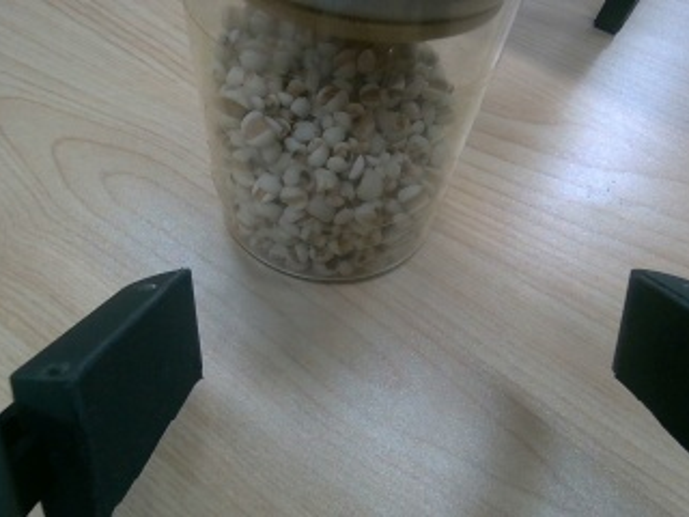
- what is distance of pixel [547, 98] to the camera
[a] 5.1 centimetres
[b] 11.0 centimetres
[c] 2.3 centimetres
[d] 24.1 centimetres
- d
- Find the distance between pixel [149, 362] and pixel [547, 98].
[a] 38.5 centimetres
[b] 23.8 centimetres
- b
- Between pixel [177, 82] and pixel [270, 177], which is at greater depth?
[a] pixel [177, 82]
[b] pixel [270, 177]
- a
